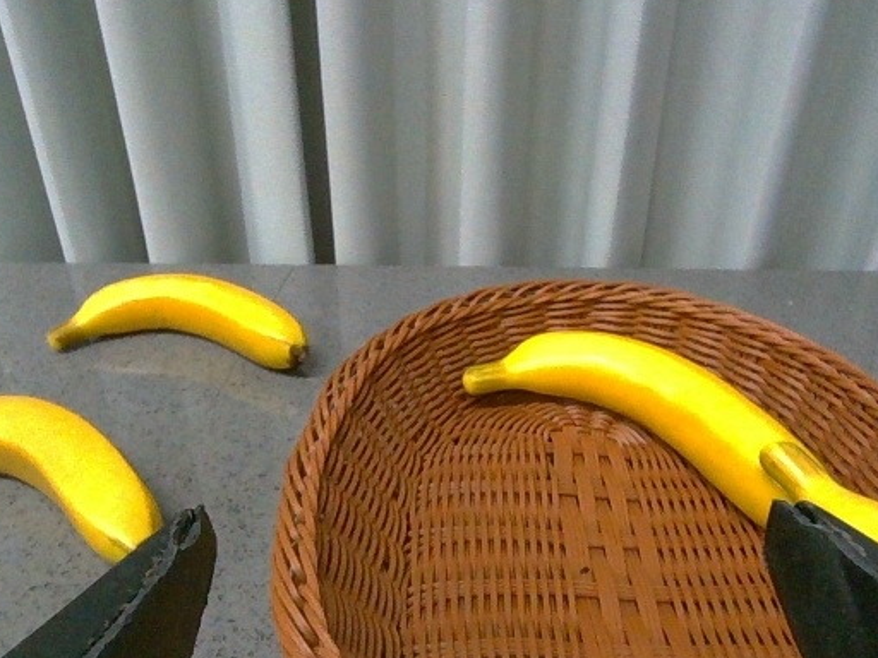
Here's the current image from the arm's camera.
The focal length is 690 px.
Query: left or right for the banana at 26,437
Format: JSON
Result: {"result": "left"}
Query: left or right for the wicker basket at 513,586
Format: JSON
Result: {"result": "right"}
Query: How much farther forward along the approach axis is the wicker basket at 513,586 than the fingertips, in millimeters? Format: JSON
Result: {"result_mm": 119}
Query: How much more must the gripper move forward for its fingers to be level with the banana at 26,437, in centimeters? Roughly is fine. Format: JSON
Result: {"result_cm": 19}
